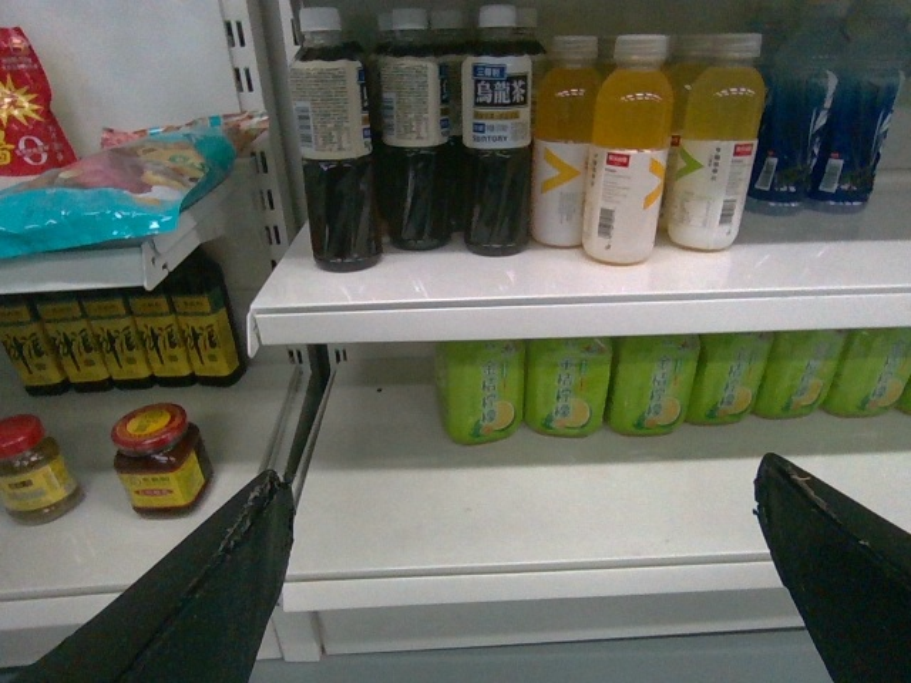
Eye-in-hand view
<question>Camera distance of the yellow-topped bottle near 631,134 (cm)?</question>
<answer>Measured from the camera, the yellow-topped bottle near 631,134 is 46.9 centimetres away.</answer>
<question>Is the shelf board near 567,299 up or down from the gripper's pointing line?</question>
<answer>To aim directly at the shelf board near 567,299, the end effector must shift, in its own frame, down.</answer>
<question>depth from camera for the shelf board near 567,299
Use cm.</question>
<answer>Relative to the camera, the shelf board near 567,299 sits at a depth of 47.7 centimetres.</answer>
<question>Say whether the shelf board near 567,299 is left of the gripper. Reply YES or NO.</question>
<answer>NO</answer>
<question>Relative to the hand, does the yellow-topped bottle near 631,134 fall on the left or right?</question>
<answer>The side of the gripper that the yellow-topped bottle near 631,134 is on is the right.</answer>
